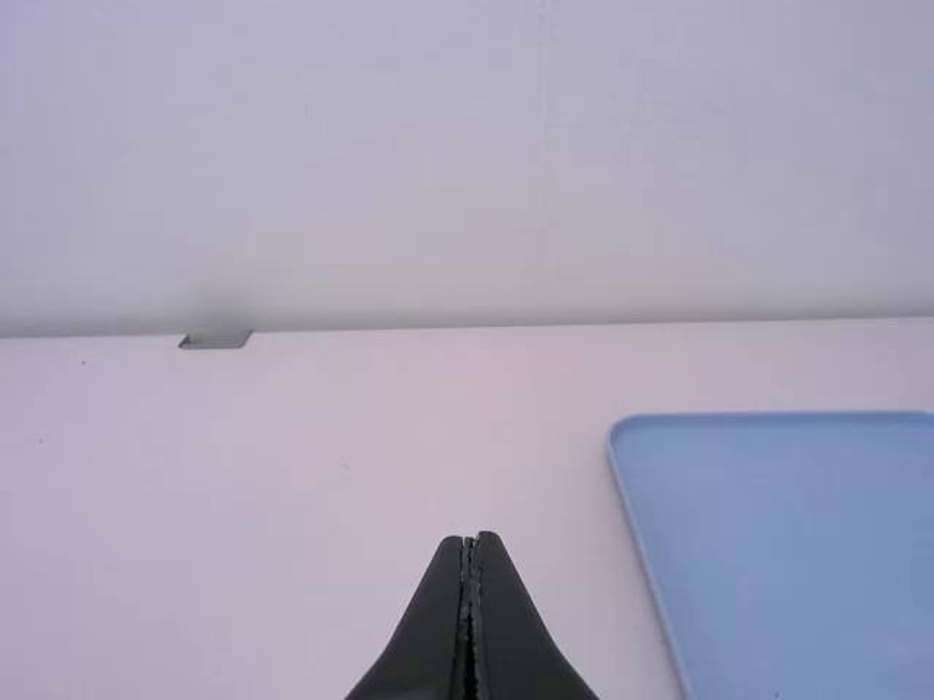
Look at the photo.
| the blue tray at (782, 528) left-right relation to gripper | right |
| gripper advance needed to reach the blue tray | 7.8 in |
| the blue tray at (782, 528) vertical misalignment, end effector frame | down: 6.9 in |
